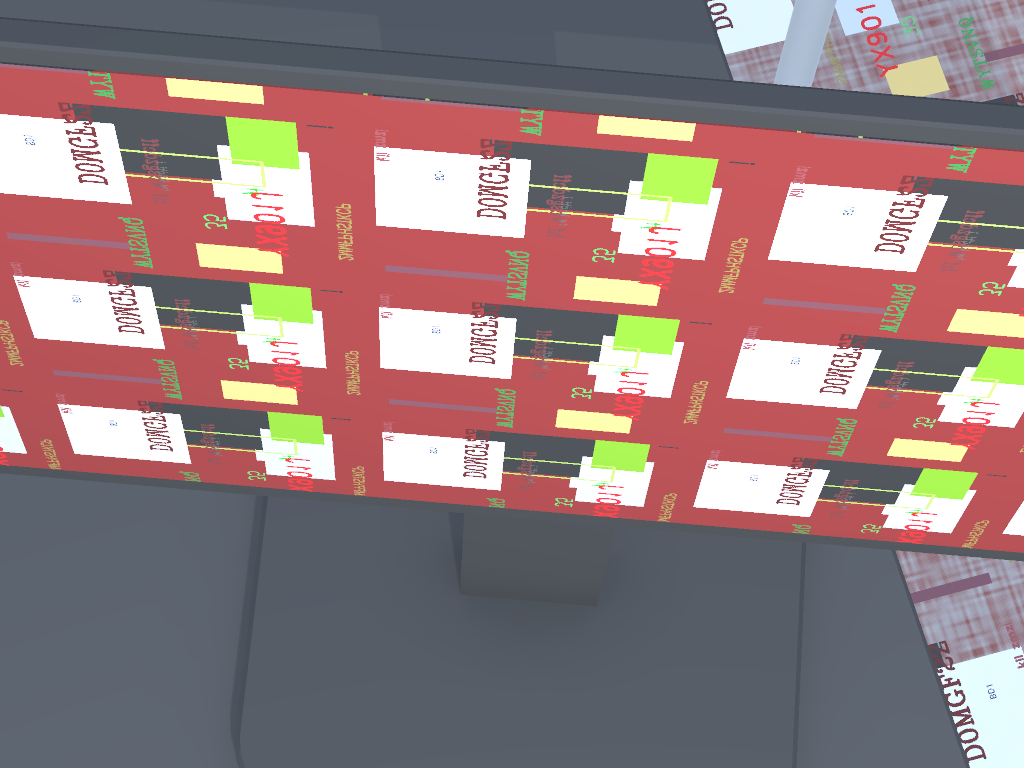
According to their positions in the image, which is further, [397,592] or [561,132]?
[397,592]

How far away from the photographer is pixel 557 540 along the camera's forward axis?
1.022 metres

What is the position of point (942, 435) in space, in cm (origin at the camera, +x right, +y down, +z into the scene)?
(13.4, 1.6, 85.9)

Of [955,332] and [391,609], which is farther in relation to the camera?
[391,609]

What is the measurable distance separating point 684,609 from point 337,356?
305 millimetres

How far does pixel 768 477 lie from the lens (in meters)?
0.908

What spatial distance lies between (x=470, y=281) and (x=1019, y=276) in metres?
0.152

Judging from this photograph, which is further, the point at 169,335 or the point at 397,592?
the point at 397,592

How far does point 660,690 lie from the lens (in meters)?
1.086

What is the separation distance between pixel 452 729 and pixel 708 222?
1.319 ft

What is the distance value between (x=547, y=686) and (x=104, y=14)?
356 mm

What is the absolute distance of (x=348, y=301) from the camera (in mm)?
796

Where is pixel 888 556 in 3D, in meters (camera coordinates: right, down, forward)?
(0.153, 0.070, 1.120)

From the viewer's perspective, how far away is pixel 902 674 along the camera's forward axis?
110.2 centimetres

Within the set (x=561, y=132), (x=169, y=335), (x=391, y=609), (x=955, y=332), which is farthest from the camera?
(x=391, y=609)

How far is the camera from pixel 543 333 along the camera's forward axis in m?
0.807

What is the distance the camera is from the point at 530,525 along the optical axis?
3.307 feet

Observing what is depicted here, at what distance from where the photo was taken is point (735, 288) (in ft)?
2.508

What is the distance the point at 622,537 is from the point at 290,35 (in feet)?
0.885

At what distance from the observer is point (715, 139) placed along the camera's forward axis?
2.229 feet

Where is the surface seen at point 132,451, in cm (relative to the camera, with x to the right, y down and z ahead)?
(-12.9, 2.3, 93.5)

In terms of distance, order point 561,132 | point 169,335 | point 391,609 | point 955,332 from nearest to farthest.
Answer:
point 561,132 → point 955,332 → point 169,335 → point 391,609

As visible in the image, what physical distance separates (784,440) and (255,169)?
232mm
